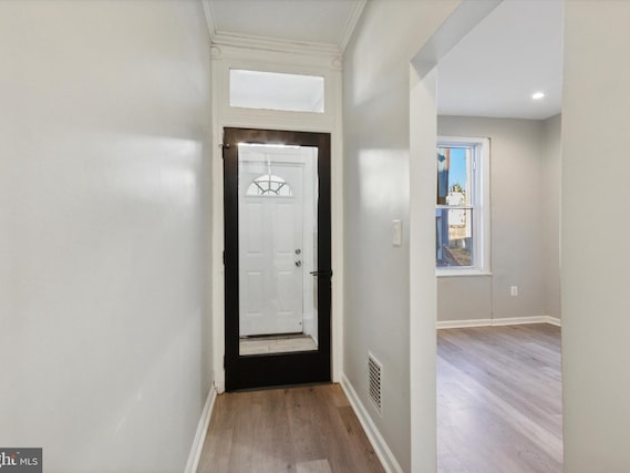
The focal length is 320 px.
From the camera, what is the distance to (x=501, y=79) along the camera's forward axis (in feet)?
10.9

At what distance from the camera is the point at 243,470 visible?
176cm

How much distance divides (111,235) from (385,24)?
1779 millimetres

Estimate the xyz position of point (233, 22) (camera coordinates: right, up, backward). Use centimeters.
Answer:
(-61, 160, -245)

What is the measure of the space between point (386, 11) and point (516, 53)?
1.77 m

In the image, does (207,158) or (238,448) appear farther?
(207,158)

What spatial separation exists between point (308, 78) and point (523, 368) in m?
3.35

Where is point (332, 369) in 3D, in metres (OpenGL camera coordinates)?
(0.15, -1.14, -2.79)

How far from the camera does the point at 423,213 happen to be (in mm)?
1492

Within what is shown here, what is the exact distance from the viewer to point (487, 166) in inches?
174

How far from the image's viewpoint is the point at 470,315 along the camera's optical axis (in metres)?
4.40

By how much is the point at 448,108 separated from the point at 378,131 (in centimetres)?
279

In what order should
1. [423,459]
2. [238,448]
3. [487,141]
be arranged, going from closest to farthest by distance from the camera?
[423,459] < [238,448] < [487,141]

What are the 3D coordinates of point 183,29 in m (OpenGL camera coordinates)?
(-0.65, 1.02, -1.62)

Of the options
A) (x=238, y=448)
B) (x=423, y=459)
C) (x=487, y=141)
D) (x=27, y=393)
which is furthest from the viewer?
(x=487, y=141)

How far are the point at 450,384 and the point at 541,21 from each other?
2946 mm

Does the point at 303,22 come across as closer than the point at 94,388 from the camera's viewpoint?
No

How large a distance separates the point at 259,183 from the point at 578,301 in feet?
7.69

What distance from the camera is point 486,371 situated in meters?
3.00

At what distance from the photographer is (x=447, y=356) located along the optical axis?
338 cm

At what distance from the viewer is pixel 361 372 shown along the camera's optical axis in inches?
89.2

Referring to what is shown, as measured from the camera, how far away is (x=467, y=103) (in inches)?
157

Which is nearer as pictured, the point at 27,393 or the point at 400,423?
the point at 27,393
